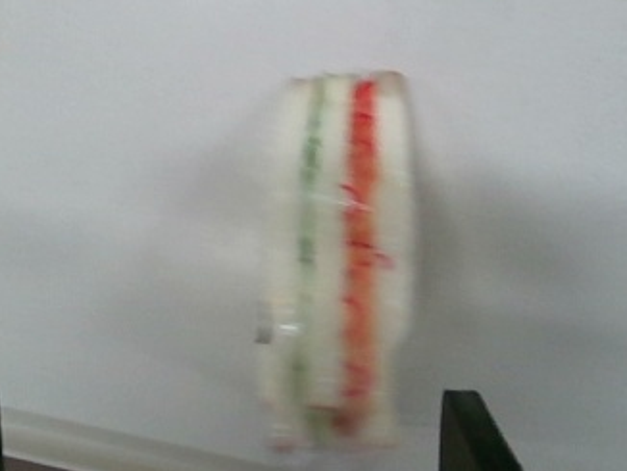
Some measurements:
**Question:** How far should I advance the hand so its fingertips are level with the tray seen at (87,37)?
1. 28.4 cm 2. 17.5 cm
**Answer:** 2. 17.5 cm

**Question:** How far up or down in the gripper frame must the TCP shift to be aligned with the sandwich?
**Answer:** up by 0.3 cm

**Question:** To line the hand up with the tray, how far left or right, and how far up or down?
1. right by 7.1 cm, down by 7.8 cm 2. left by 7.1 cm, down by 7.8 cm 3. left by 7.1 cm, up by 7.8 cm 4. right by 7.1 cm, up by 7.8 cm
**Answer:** 3. left by 7.1 cm, up by 7.8 cm

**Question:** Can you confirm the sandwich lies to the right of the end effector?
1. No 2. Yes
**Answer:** 2. Yes

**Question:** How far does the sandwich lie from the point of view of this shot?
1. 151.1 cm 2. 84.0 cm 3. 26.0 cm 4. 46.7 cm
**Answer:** 3. 26.0 cm

